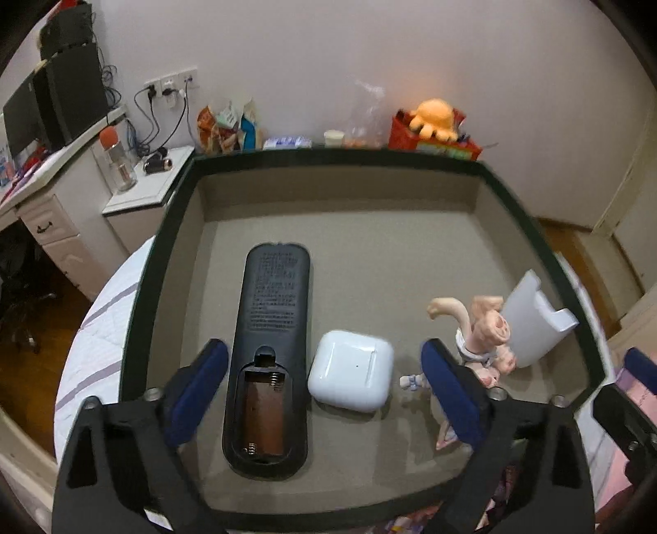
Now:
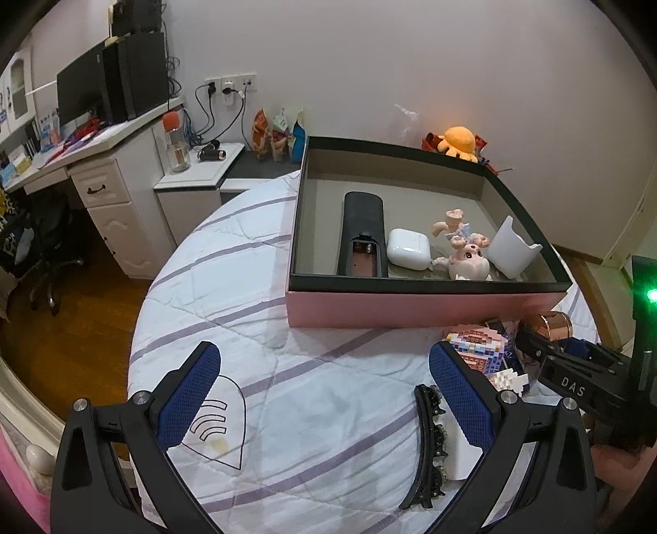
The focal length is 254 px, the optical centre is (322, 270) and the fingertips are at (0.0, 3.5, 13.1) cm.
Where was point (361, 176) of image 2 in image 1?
[287, 201]
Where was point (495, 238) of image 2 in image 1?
[510, 307]
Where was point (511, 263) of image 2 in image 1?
[531, 348]
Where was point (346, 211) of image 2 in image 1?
[243, 295]
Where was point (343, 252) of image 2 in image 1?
[229, 391]
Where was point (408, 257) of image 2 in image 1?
[346, 396]
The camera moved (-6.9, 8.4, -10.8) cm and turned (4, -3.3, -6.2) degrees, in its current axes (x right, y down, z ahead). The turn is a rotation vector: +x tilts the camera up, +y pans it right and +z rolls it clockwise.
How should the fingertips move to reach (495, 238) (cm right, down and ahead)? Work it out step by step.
Match in image 1: (510, 307)
Lens distortion: too large to triangulate
Depth by eye ≈ 22.9 cm
Right of the camera ≈ 19.0 cm
Down from the camera ≈ -3.5 cm
From the fingertips = (right, down, depth) − fingertips = (19.0, -3.5, 22.9) − (0.0, 3.5, 13.1) = (19.0, -7.0, 9.8) cm
Would closing now pinch that exact spot? no
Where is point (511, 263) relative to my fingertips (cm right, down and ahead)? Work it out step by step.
Match in image 1: (531, 348)
Lens distortion: too large to triangulate
Depth by eye ≈ 21.3 cm
Right of the camera ≈ 20.0 cm
Down from the camera ≈ -0.7 cm
From the fingertips = (right, down, depth) − fingertips = (20.0, -0.7, 21.3) − (0.0, 3.5, 13.1) = (20.0, -4.2, 8.2) cm
Would closing now pinch that exact spot? no
